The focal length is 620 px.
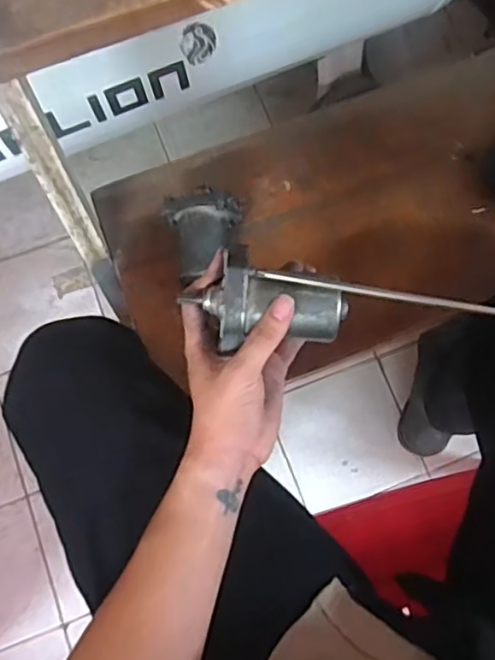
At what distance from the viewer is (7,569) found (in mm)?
965

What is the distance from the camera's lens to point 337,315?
44.0 cm

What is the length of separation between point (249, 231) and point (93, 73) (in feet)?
0.99

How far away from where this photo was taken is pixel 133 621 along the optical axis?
39.8 cm

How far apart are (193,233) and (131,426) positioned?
0.22 meters

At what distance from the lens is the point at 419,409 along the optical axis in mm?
887

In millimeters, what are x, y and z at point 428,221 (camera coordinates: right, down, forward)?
(191, -112, 643)

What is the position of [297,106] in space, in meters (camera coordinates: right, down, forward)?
(0.093, -0.403, 1.125)

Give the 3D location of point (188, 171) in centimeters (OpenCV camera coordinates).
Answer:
(-6.0, -16.8, 66.4)

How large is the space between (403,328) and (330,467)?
40.7cm

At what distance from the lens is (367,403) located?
1000mm

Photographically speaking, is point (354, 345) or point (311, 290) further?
point (354, 345)

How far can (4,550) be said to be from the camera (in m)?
0.97

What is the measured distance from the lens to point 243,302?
1.423 ft

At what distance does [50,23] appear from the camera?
280 millimetres

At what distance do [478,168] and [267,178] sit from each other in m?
0.22

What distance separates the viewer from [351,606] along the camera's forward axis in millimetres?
456

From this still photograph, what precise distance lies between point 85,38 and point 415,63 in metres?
1.02

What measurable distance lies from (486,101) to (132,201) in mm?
399
